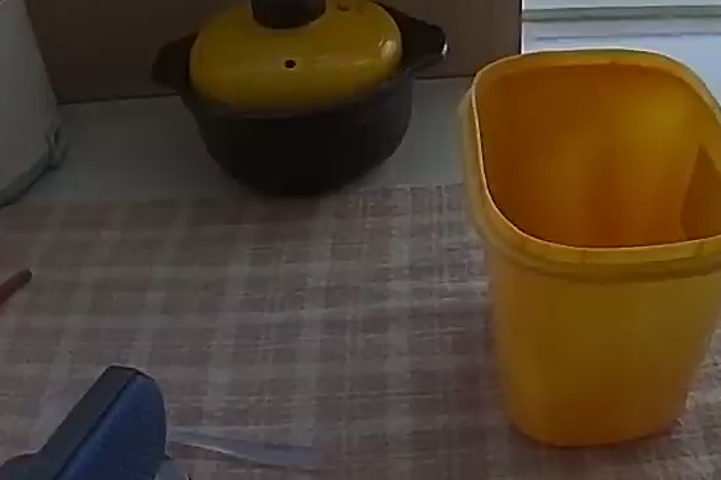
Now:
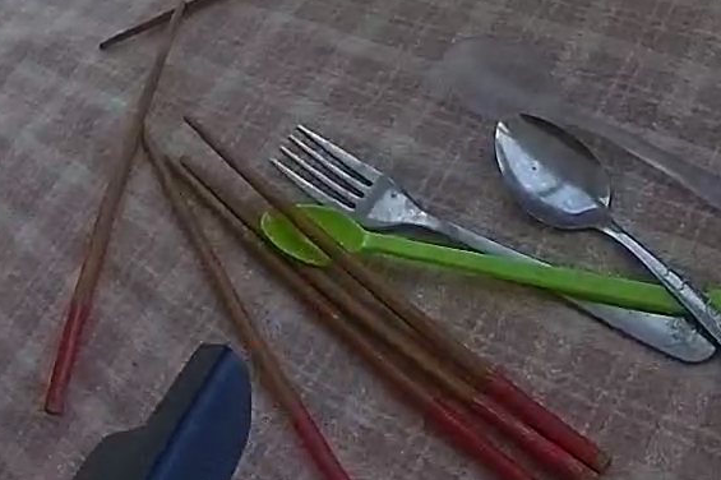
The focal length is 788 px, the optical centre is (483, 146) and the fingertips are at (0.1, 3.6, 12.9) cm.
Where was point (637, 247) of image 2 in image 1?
out of view
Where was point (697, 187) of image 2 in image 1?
[245, 454]
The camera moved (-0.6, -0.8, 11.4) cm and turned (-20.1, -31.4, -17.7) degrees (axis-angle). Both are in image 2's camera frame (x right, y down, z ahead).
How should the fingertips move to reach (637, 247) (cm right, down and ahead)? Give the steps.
Match in image 1: out of view, so can't triangulate
Estimated depth ~ 26.6 cm
Right of the camera = (x - centre x) * depth / focal length = (637 - 483) * 26.6 / 788 = 5.2 cm
Down from the camera = (y - centre y) * depth / focal length = (247 - 146) * 26.6 / 788 = 3.4 cm
From the fingertips = (right, down, depth) - fingertips = (5.2, 3.4, 26.6) - (0.1, 3.6, 12.9) = (5.1, -0.2, 13.7) cm
Between the fingers? no
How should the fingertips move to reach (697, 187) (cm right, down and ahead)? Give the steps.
Match in image 1: (245, 454)
Lens distortion: too large to triangulate
Estimated depth ~ 27.8 cm
Right of the camera ~ 7.8 cm
Down from the camera ~ 1.5 cm
From the fingertips = (right, down, depth) - fingertips = (7.8, 1.5, 27.8) - (0.1, 3.6, 12.9) = (7.7, -2.1, 14.9) cm
Between the fingers? no
